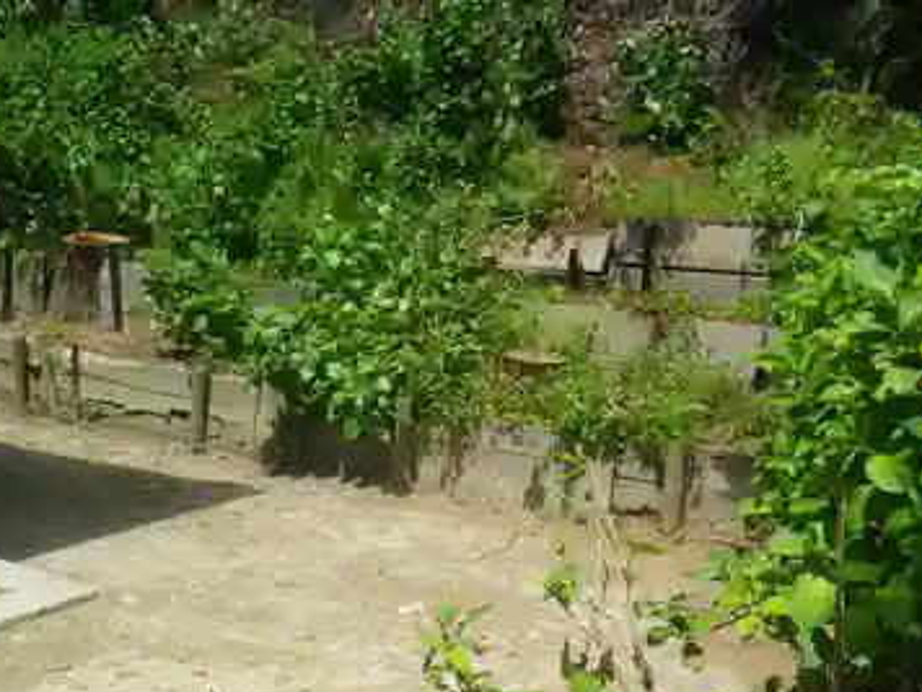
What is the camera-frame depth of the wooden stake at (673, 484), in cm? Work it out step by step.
Edges: (677, 443), (671, 535)
True span parallel to the image plane ≈ 40.4 cm
Span in the image = √((677 − 671)² + (535 − 443)²) = 92 px
Focal length ≈ 1580 px
Depth = focal length × true span ÷ span in the image = 1580 × 40.4 ÷ 92 = 693.8 cm
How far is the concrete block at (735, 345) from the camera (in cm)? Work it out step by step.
Edges: (695, 333), (766, 333)
True span parallel to the image plane ≈ 35.5 cm
Span in the image = 766 − 695 = 71 px
Depth = focal length × true span ÷ span in the image = 1580 × 35.5 ÷ 71 = 790.0 cm
